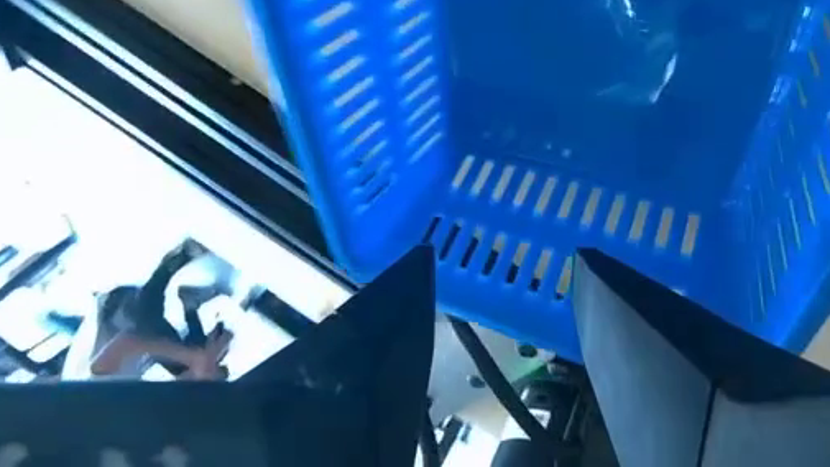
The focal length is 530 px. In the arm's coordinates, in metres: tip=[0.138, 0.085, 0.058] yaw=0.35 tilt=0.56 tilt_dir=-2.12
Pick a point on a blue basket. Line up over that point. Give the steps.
Blue basket: pixel (584, 56)
Spot straight below the gripper: (608, 79)
Offset right in the image ≈ -0.008 m
Offset up in the image ≈ 0.006 m
Image right, in the arm's axes = (cos(yaw), sin(yaw)) = (cos(0.35), sin(0.35)) = (0.939, 0.343)
Image up, in the arm's axes = (-sin(yaw), cos(yaw)) = (-0.343, 0.939)
Move = offset right × image right + offset up × image up = -0.008 × (0.939, 0.343) + 0.006 × (-0.343, 0.939) = (-0.010, 0.003) m
Target = tip + move = (0.138, 0.085) + (-0.010, 0.003) = (0.128, 0.088) m
Length of the move = √((-0.010)² + 0.003²) = 0.010 m
Lined up before moving (within 0.02 m)? 0.010 < 0.02, so yes
